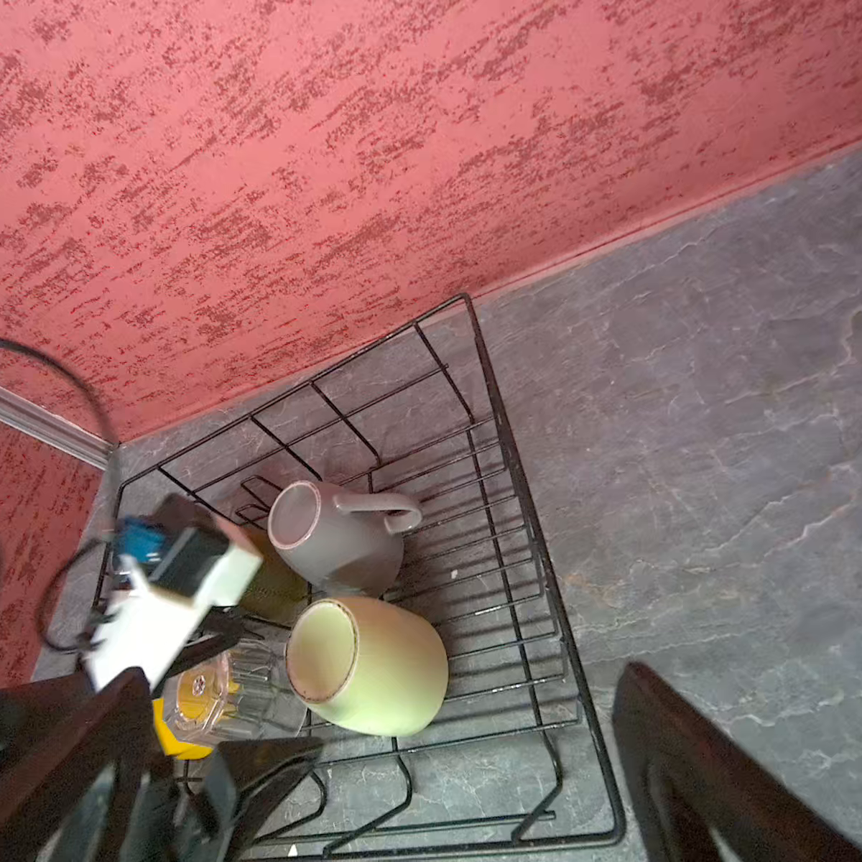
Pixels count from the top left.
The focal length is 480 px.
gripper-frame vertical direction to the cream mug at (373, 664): Down.
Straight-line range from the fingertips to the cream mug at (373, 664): 22.1 cm.
